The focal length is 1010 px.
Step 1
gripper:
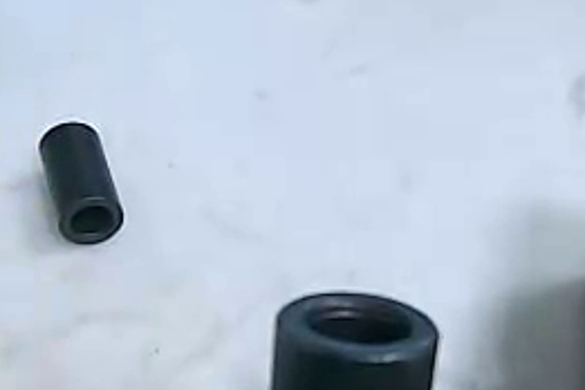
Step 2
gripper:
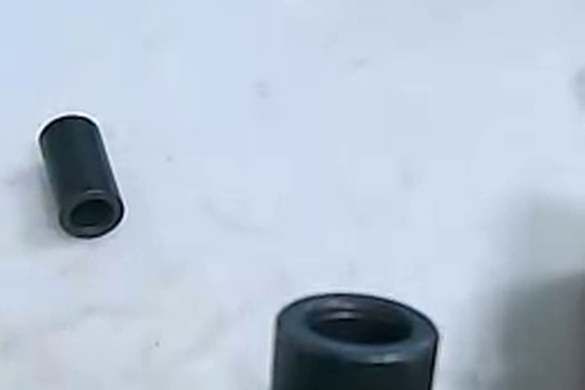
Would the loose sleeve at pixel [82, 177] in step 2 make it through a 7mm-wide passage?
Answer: no
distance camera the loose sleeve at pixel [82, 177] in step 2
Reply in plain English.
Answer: 272mm, roughly.
